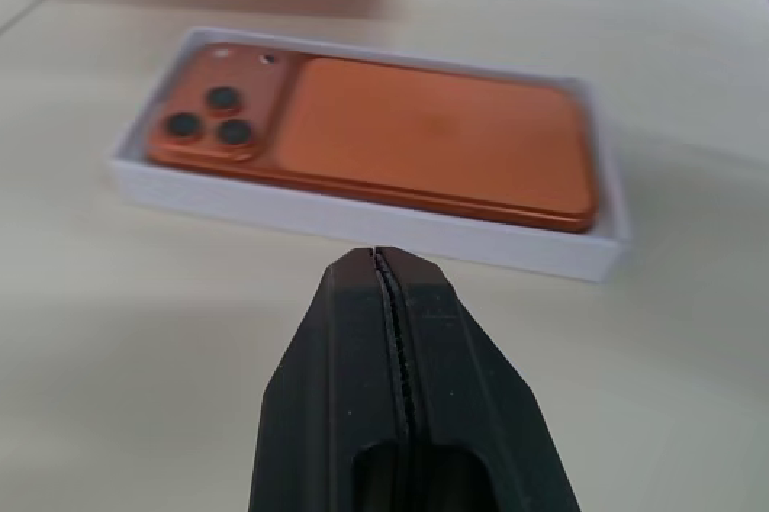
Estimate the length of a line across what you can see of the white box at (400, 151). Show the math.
Physical size: about 18.0 cm
Endpoints: (141, 110), (621, 186)
Size in the image = sqrt((621 - 141)^2 + (186 - 110)^2) = 486 px
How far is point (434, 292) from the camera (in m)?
0.07
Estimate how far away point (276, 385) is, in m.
0.07
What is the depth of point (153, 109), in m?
0.22
